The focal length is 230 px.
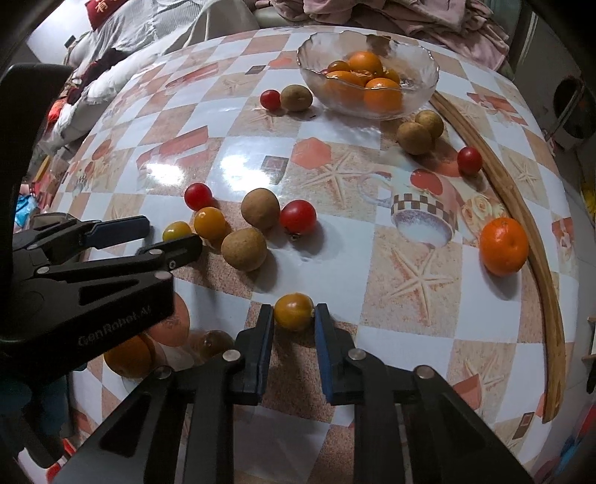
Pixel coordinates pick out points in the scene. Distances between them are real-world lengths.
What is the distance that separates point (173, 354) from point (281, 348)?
7.9 cm

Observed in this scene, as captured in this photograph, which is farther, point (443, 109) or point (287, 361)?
point (443, 109)

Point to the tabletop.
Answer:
(373, 261)

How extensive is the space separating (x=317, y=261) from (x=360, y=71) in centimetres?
17.4

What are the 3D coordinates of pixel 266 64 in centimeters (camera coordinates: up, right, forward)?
(23.9, -3.3, 21.5)

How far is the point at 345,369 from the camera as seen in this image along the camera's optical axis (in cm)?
7.2

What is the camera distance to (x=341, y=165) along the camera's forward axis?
15.5cm

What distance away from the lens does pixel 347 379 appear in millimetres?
67

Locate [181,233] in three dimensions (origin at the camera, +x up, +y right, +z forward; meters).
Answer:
(0.014, -0.074, 0.141)

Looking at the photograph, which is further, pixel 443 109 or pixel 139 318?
pixel 443 109

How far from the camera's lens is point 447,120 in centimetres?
15.5

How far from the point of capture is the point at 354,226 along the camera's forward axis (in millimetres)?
141

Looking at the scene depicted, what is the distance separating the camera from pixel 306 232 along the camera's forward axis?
0.439ft

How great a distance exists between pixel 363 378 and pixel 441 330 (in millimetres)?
86

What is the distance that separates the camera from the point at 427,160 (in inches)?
5.76

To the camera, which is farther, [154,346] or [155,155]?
[155,155]

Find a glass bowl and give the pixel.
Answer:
[425, 86]

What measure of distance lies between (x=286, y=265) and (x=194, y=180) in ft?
0.356

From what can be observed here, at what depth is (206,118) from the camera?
19.6cm
